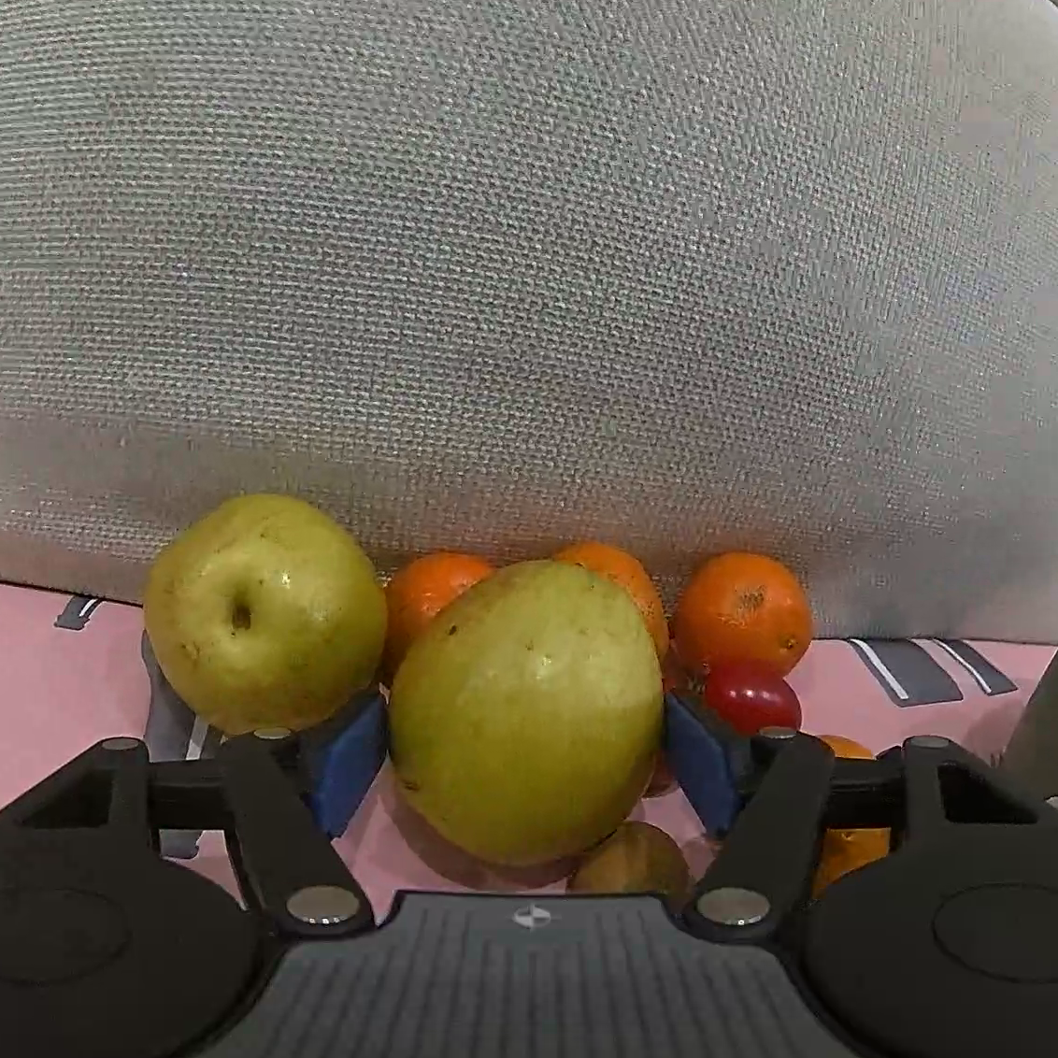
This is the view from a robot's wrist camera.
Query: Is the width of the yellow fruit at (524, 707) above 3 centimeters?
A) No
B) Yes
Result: B
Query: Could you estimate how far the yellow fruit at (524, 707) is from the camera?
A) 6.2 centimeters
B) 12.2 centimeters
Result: B
